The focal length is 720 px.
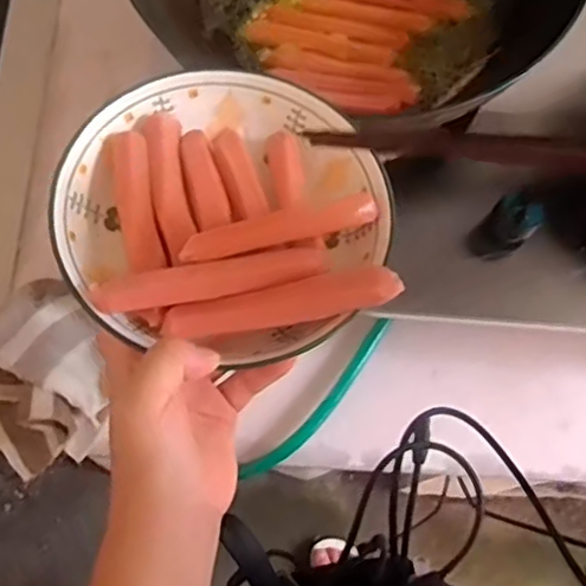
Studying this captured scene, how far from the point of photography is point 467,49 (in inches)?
22.92

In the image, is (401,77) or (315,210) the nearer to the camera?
(315,210)

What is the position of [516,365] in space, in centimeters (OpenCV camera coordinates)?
(21.2, 6.9, 68.8)

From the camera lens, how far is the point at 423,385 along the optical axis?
67.8 cm

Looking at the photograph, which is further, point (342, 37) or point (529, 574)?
point (529, 574)

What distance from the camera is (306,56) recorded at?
1.873 ft

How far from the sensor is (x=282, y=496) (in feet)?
4.55

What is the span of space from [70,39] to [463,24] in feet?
1.42

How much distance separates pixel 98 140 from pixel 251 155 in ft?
0.29

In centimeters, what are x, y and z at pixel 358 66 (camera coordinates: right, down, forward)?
(5.1, -17.6, 56.6)

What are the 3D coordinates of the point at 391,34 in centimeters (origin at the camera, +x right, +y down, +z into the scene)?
(7.9, -20.6, 58.3)

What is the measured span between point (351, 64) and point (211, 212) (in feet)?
0.75

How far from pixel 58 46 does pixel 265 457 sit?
498 millimetres

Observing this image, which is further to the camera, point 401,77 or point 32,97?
point 32,97

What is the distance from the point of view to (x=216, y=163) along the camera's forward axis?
422mm

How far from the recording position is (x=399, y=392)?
2.214 ft

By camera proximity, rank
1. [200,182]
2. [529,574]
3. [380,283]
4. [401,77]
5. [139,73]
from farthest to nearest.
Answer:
[529,574]
[139,73]
[401,77]
[200,182]
[380,283]

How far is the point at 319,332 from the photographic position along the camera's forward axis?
14.79 inches

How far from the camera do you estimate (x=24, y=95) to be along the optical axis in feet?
2.54

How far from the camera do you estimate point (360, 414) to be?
0.67m

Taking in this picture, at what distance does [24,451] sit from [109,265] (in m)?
0.33

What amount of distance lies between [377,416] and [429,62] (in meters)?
0.31

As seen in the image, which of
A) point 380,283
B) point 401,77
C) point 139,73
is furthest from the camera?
point 139,73
